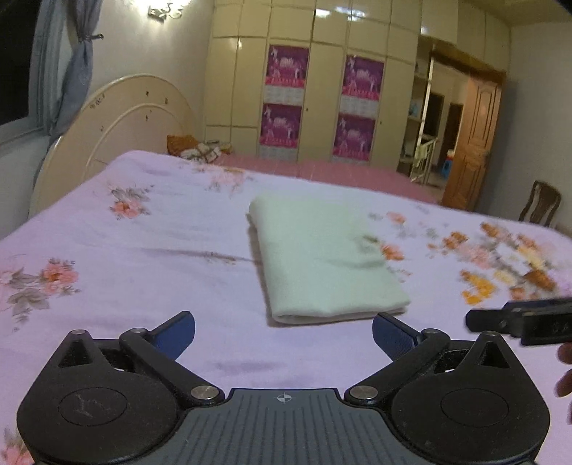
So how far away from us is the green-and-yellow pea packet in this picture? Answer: No green-and-yellow pea packet in view, so I can't say.
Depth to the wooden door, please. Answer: about 2.75 m
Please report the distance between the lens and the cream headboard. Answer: about 1.11 m
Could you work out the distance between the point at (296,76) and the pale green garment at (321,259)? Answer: about 2.47 m
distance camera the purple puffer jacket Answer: I don't see a purple puffer jacket.
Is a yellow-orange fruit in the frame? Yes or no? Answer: no
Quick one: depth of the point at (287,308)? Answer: about 0.29 m
